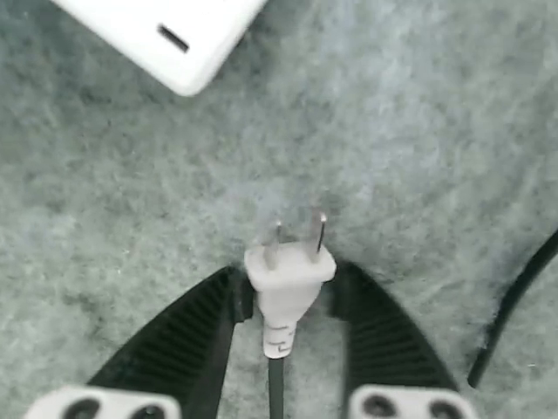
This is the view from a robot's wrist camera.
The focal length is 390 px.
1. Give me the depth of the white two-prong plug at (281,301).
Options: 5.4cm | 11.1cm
11.1cm
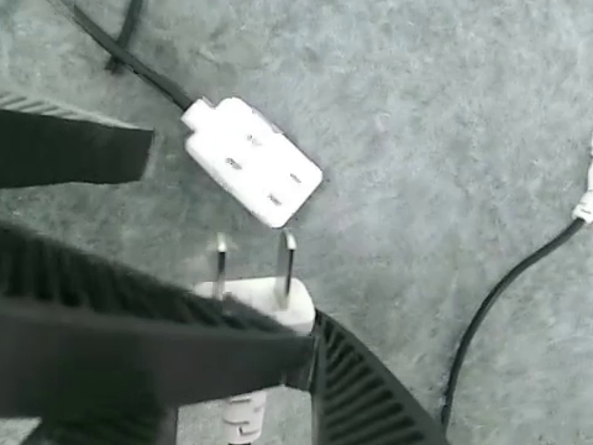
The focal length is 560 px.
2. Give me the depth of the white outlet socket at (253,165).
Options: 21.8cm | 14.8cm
21.8cm
